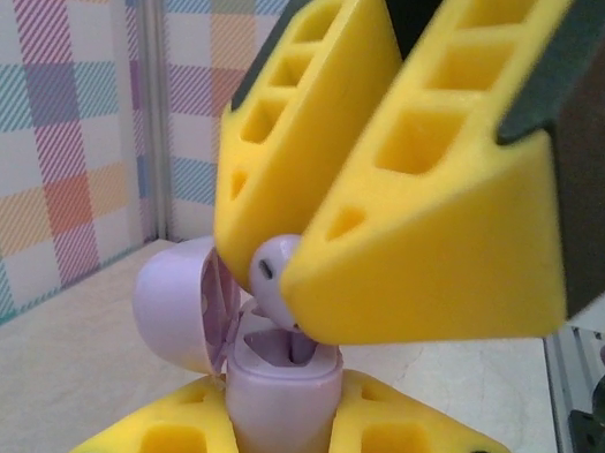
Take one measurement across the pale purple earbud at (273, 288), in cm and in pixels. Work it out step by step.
True size ≈ 1.4 cm
Edges: (273, 320), (275, 237)
Size in pixels = √((275 − 273)² + (320 − 237)²) = 83 px
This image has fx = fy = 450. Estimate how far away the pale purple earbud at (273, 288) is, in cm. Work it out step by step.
Distance from the camera = focal length × true size ÷ size in pixels = 450 × 1.4 ÷ 83 = 7.6 cm
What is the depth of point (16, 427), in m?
0.473
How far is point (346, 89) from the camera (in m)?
0.085
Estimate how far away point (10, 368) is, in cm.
55.6
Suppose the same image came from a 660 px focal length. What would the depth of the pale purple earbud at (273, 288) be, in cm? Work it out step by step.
Distance from the camera = focal length × true size ÷ size in pixels = 660 × 1.4 ÷ 83 = 11.1 cm
